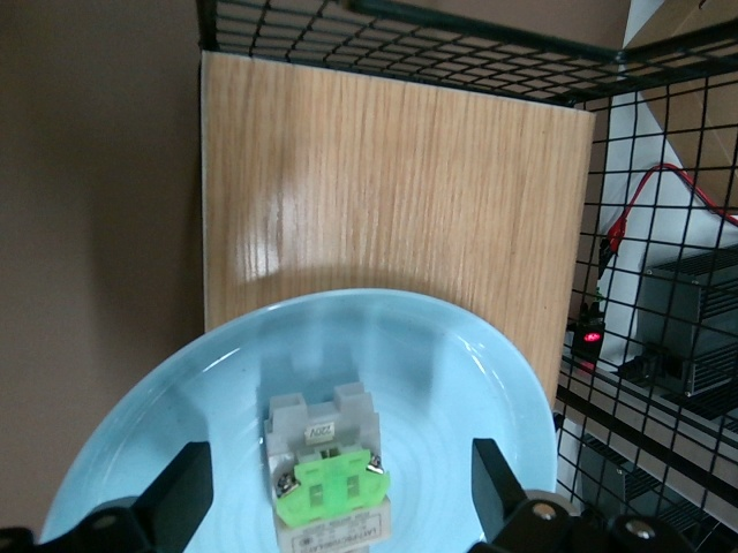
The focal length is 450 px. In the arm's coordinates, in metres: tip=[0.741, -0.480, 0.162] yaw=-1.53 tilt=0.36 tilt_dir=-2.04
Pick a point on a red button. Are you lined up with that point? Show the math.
Red button: at (328, 479)
Where the gripper would land: (344, 450)
Error right in the image: about -0.010 m
Error up in the image: about 0.002 m
Image right, in the arm's axes = (cos(yaw), sin(yaw)) = (cos(-1.53), sin(-1.53)) = (0.041, -0.999)
Image up, in the arm's axes = (-sin(yaw), cos(yaw)) = (0.999, 0.041)
Move = error right * image right + error up * image up = -0.010 * (0.041, -0.999) + 0.002 * (0.999, 0.041) = (0.002, 0.010) m
New position = tip + move = (0.741, -0.480) + (0.002, 0.010) = (0.743, -0.470) m
Distance to move = sqrt(0.002^2 + 0.010^2) = 0.010 m
Lined up (within 0.02 m)? 0.010 < 0.02, so yes
